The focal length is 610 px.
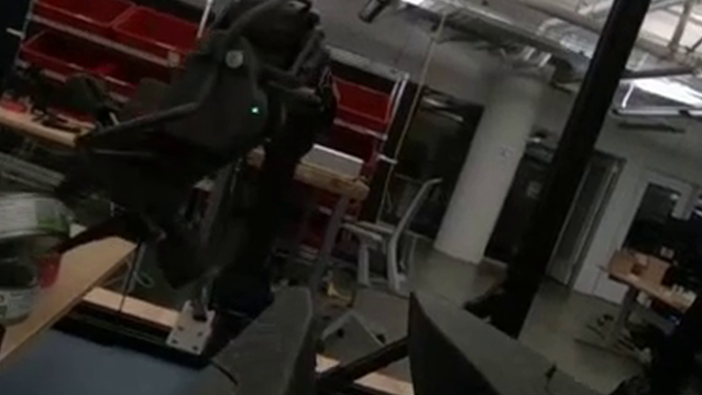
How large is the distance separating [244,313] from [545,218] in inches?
16.83

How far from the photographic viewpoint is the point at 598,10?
176.18 inches

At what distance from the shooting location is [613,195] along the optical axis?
523.5cm

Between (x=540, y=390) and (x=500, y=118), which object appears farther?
(x=500, y=118)

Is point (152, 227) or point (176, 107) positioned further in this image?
point (152, 227)

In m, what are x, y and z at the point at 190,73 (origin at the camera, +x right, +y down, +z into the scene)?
(-0.106, -0.081, 0.394)

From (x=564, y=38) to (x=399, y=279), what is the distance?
2.52 metres

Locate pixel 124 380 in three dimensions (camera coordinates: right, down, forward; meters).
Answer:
(-0.282, 0.228, 0.728)

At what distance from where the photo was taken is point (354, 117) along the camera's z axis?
179.36 inches

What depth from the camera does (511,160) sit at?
510.7 cm

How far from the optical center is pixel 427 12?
491.6 centimetres

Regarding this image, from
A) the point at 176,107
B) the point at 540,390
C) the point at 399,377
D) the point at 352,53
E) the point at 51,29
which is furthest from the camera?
the point at 352,53

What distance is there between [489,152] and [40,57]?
342.2 cm

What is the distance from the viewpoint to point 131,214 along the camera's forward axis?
456mm

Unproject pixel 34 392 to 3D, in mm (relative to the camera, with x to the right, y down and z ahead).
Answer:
(-351, 216, 640)

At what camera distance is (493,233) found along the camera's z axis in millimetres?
5150

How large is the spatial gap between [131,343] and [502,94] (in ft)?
15.30

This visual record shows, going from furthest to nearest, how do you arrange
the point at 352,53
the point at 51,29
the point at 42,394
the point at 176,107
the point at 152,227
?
the point at 352,53, the point at 51,29, the point at 42,394, the point at 152,227, the point at 176,107

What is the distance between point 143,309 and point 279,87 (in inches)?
23.30

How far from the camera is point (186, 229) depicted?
468 millimetres

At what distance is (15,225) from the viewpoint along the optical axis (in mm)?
460

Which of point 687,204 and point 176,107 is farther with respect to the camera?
point 687,204

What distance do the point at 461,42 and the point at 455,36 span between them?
6.5 centimetres
